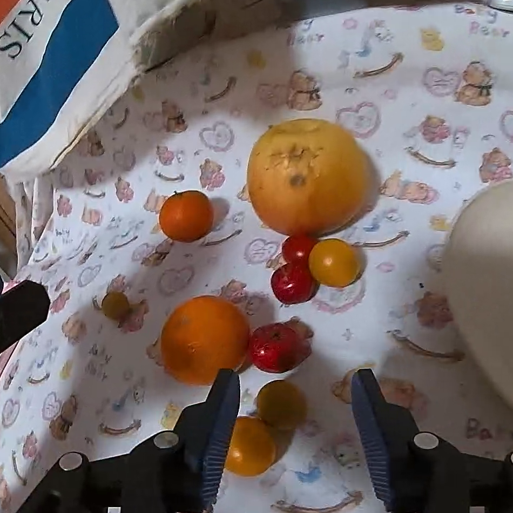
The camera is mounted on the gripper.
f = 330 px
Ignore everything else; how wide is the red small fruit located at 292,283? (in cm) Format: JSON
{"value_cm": 2.5}

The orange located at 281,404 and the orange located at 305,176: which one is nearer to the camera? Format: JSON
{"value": "orange located at 281,404"}

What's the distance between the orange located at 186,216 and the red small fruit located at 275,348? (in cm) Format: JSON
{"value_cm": 15.5}

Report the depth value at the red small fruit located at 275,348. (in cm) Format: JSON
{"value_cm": 16.5}

